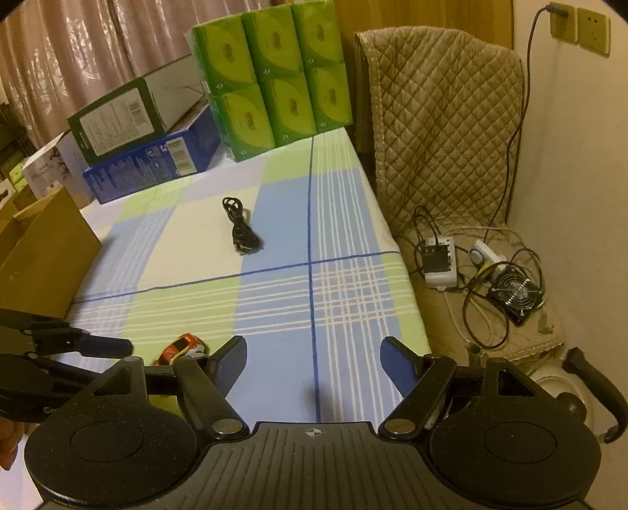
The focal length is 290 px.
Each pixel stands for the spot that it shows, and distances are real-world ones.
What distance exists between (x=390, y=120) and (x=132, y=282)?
56.4cm

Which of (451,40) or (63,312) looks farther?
(451,40)

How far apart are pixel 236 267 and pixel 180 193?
0.24 m

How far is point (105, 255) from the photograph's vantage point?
386 millimetres

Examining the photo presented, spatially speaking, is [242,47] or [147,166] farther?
[147,166]

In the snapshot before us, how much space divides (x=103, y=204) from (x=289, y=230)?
1.568ft

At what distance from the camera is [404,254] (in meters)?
0.70

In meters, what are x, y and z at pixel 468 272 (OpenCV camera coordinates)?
(0.370, 0.003, 0.634)

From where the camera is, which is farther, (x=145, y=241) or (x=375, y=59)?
(x=375, y=59)

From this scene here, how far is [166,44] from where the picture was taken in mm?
982

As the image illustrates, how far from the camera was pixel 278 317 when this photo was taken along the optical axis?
26.7 centimetres

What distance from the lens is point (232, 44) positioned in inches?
13.73

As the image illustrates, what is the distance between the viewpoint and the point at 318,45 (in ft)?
1.30

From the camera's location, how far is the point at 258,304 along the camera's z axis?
0.28 meters

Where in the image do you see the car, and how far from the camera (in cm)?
(179, 347), 23.5 cm

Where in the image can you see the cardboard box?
(43, 251)

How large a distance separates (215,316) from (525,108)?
796mm

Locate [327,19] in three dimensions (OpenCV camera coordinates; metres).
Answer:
(0.025, -0.433, 0.367)

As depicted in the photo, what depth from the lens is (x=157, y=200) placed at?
46.2 centimetres
